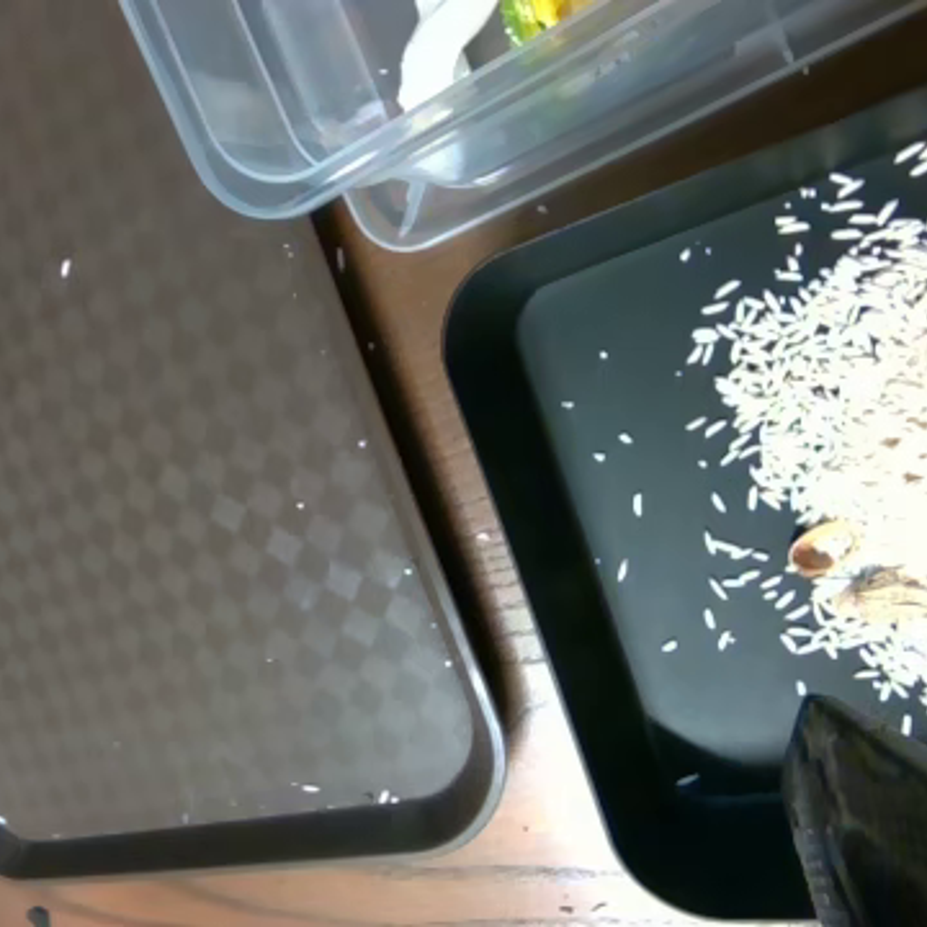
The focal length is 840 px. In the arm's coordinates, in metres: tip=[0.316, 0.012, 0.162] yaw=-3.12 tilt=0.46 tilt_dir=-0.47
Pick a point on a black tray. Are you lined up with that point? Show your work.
Black tray: at (572, 312)
Where the gripper would land: (594, 468)
Gap right in the image ≈ -0.008 m
Gap up in the image ≈ 0.045 m
Image right, in the arm's axes = (cos(yaw), sin(yaw)) = (cos(-3.12), sin(-3.12)) = (-1.000, -0.022)
Image up, in the arm's axes = (-sin(yaw), cos(yaw)) = (0.022, -1.000)
Move = gap right × image right + gap up × image up = -0.008 × (-1.000, -0.022) + 0.045 × (0.022, -1.000) = (0.009, -0.045) m
Target = tip + move = (0.316, 0.012) + (0.009, -0.045) = (0.325, -0.033) m
Distance to move = √(0.009² + (-0.045)²) = 0.046 m
Lined up (within 0.02 m)? 0.046 ≥ 0.02, so no
